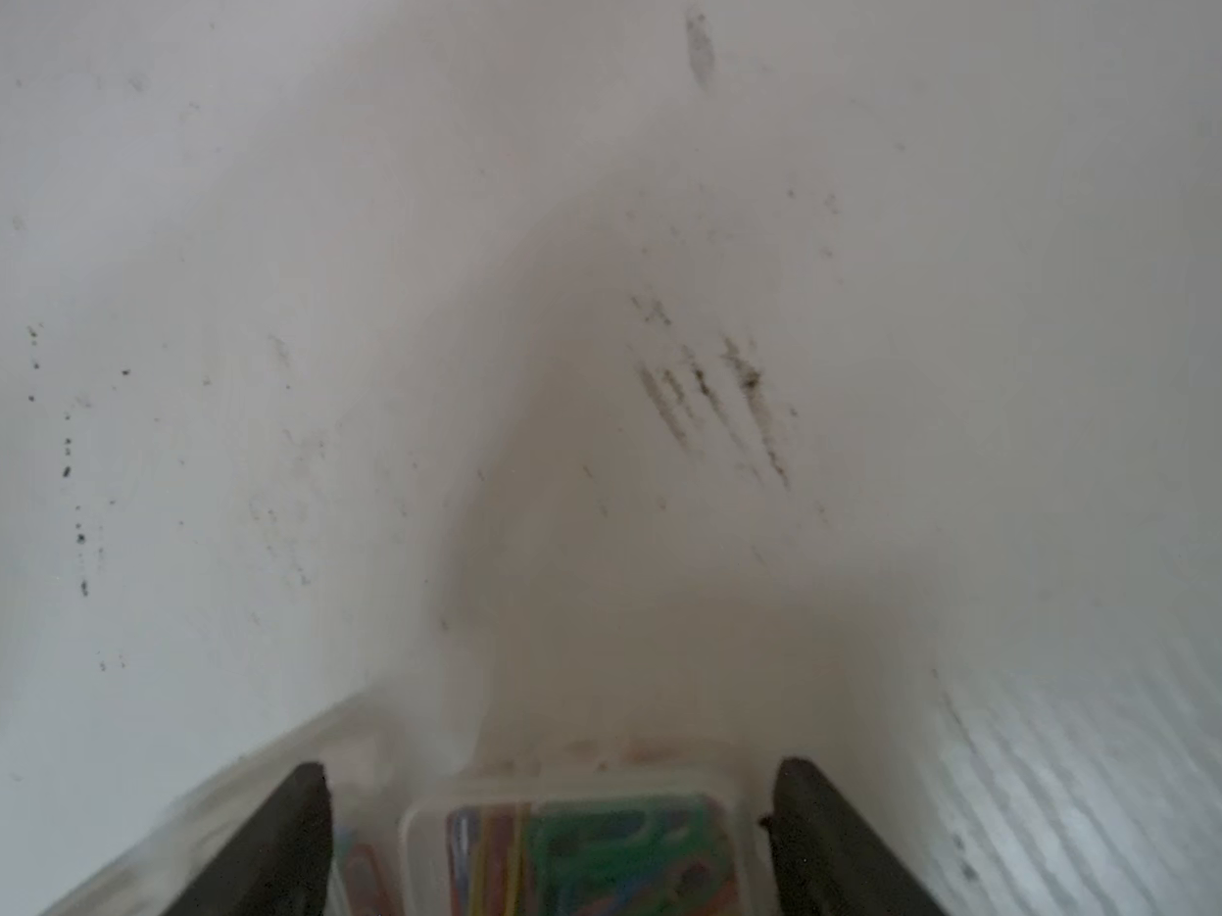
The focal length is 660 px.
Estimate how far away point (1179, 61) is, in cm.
9.8
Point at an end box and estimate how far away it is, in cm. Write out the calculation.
Position in the image: (579, 871)
Opposite edges: (403, 892), (775, 892)
Span in the image = 775 − 403 = 372 px
True span ≈ 5.7 cm
Depth = focal length × true span ÷ span in the image = 660 × 5.7 ÷ 372 = 10.1 cm
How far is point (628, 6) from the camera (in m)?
0.13
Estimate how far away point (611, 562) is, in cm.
11.6
